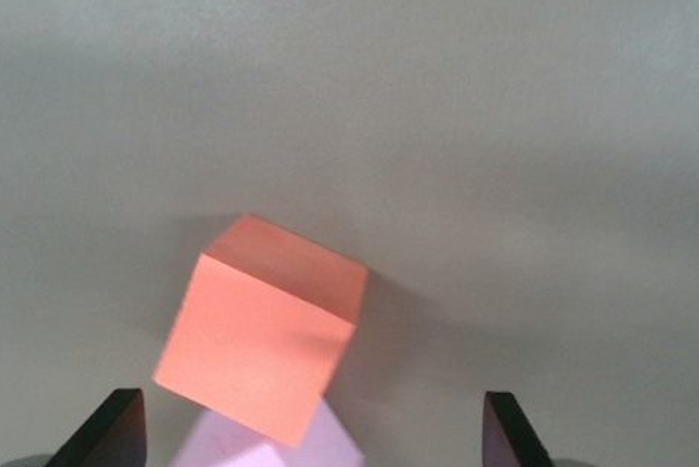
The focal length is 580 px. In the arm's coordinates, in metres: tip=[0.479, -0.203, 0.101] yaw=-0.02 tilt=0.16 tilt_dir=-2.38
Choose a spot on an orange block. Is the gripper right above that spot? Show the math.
Orange block: at (267, 319)
Where the gripper would land: (336, 349)
Offset right in the picture ≈ -0.025 m
Offset up in the picture ≈ 0.011 m
Picture right, in the arm's axes = (cos(yaw), sin(yaw)) = (cos(-0.02), sin(-0.02)) = (1.000, -0.020)
Picture up, in the arm's axes = (-sin(yaw), cos(yaw)) = (0.020, 1.000)
Move = offset right · picture right + offset up · picture up = -0.025 · (1.000, -0.020) + 0.011 · (0.020, 1.000) = (-0.025, 0.011) m
Target = tip + move = (0.479, -0.203) + (-0.025, 0.011) = (0.454, -0.192) m
Length of the move = √((-0.025)² + 0.011²) = 0.027 m
Lined up (within 0.02 m)? 0.027 ≥ 0.02, so no
